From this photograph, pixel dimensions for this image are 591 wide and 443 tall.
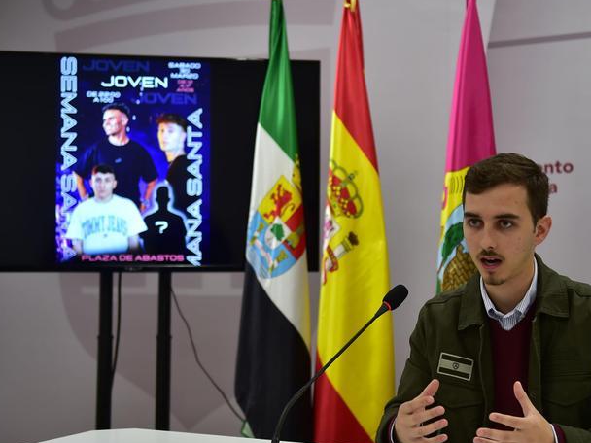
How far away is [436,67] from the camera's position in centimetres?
336

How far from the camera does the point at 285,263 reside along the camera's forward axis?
2.98m

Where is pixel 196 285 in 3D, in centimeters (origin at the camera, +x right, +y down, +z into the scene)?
(-51, 33, 378)

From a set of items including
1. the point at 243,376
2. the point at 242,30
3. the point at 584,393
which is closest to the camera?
the point at 584,393

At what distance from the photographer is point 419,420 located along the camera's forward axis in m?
1.50

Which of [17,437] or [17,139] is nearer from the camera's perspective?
[17,139]

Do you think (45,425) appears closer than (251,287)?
No

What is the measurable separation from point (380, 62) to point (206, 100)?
2.90 feet

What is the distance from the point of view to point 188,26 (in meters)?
3.82

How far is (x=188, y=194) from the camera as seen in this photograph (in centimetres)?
307

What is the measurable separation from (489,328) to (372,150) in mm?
1402

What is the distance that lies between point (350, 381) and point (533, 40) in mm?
1672

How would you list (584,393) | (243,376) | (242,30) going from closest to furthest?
1. (584,393)
2. (243,376)
3. (242,30)

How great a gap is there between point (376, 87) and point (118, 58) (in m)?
1.19

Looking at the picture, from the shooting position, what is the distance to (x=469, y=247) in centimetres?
177

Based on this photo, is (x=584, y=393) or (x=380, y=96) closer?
(x=584, y=393)

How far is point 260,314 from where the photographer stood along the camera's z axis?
2978 mm

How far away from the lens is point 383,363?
9.50ft

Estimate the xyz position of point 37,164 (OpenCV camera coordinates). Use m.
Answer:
(-1.07, -0.24, 3.08)

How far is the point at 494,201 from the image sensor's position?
5.70ft

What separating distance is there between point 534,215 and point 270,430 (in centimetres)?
157

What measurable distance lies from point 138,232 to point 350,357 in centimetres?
101

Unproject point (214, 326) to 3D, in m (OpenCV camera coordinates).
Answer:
(-0.41, 0.54, 3.73)
